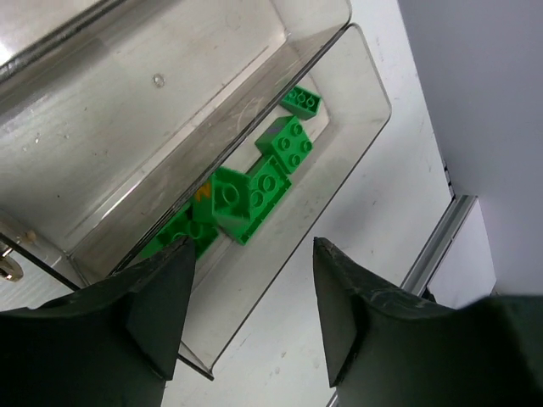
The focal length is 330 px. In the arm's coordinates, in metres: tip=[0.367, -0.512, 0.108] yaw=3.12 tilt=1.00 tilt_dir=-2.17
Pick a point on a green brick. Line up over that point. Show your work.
Green brick: at (270, 182)
Going straight down, the gripper lands at: (183, 225)
Offset right in the image ~ 0.075 m
Offset up in the image ~ 0.024 m
Image right, in the arm's axes = (cos(yaw), sin(yaw)) = (cos(3.12), sin(3.12)) = (-1.000, 0.022)
Image up, in the arm's axes = (-sin(yaw), cos(yaw)) = (-0.022, -1.000)
Move = offset right * image right + offset up * image up = 0.075 * (-1.000, 0.022) + 0.024 * (-0.022, -1.000) = (-0.076, -0.022) m
Goal = tip + move = (0.367, -0.512) + (-0.076, -0.022) = (0.291, -0.534) m
Length of the move = sqrt((-0.076)**2 + (-0.022)**2) = 0.079 m
Lined up before moving (within 0.02 m)? 0.079 >= 0.02, so no
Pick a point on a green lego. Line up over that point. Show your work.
Green lego: at (285, 142)
Going straight down, the gripper lands at: (183, 225)
Offset right in the image ~ 0.081 m
Offset up in the image ~ 0.054 m
Image right, in the arm's axes = (cos(yaw), sin(yaw)) = (cos(3.12), sin(3.12)) = (-1.000, 0.022)
Image up, in the arm's axes = (-sin(yaw), cos(yaw)) = (-0.022, -1.000)
Move = offset right * image right + offset up * image up = 0.081 * (-1.000, 0.022) + 0.054 * (-0.022, -1.000) = (-0.082, -0.052) m
Goal = tip + move = (0.367, -0.512) + (-0.082, -0.052) = (0.285, -0.564) m
Length of the move = sqrt((-0.082)**2 + (-0.052)**2) = 0.097 m
Lined up before moving (within 0.02 m)? 0.097 >= 0.02, so no
